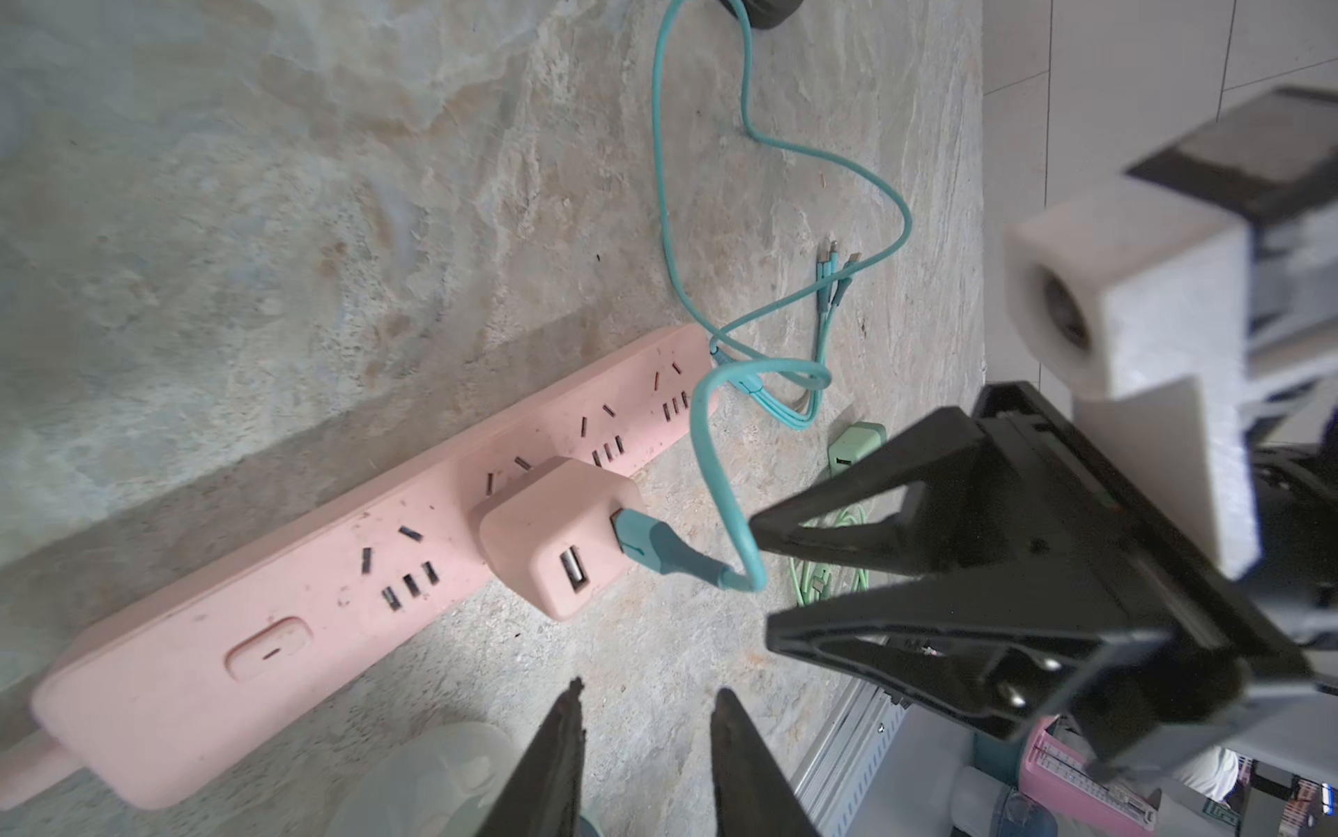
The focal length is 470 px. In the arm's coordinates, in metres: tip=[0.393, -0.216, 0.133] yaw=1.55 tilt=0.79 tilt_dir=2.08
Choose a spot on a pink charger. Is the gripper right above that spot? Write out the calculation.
Pink charger: pixel (551, 536)
Going straight down, the gripper lands at: (531, 615)
Gap right in the picture ≈ 0.004 m
Gap up in the picture ≈ 0.022 m
Picture right, in the arm's axes = (cos(yaw), sin(yaw)) = (cos(1.55), sin(1.55)) = (0.021, 1.000)
Picture up, in the arm's axes = (-sin(yaw), cos(yaw)) = (-1.000, 0.021)
Move = gap right * picture right + gap up * picture up = 0.004 * (0.021, 1.000) + 0.022 * (-1.000, 0.021) = (-0.022, 0.004) m
Goal = tip + move = (0.393, -0.216) + (-0.022, 0.004) = (0.371, -0.212) m
Length of the move = sqrt((-0.022)^2 + 0.004^2) = 0.022 m
Lined up (within 0.02 m)? 0.022 >= 0.02, so no
